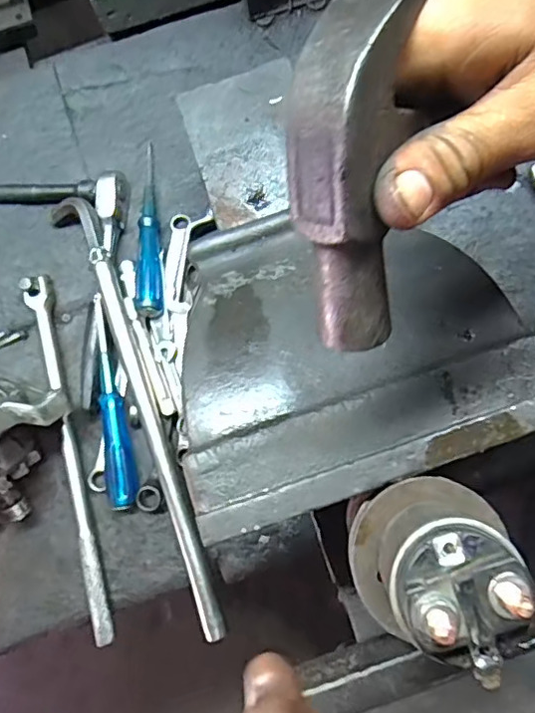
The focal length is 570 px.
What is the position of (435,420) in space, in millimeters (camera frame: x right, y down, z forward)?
(85, 29, 282)

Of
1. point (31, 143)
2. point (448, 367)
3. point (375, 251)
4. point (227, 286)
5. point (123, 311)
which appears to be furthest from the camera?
point (31, 143)

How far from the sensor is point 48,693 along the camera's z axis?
4.180 ft

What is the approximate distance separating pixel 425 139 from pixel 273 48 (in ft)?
1.772

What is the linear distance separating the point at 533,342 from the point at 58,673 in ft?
4.416

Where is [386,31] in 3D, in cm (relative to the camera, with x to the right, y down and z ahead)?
(3.4, -9.4, 15.2)

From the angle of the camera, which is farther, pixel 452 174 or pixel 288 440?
pixel 288 440

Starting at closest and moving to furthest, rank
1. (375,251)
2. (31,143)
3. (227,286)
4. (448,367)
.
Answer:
(375,251), (448,367), (227,286), (31,143)

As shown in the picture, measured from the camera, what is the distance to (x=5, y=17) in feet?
2.702

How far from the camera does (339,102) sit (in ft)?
0.507

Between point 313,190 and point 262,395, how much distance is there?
0.493 feet

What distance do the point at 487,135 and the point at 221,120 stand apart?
327 millimetres

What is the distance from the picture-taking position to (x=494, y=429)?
277 millimetres

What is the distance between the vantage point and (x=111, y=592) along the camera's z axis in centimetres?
55.6

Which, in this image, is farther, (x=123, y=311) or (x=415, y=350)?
(x=123, y=311)

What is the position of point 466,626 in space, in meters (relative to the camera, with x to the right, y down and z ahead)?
(0.067, 0.087, 0.192)

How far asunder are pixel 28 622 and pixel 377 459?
0.441 metres

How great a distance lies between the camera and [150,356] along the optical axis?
55.7 centimetres

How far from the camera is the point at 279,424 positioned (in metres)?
0.294

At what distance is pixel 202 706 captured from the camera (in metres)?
1.299

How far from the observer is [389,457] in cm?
28.1

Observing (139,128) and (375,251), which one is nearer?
(375,251)

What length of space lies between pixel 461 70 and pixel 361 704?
266mm
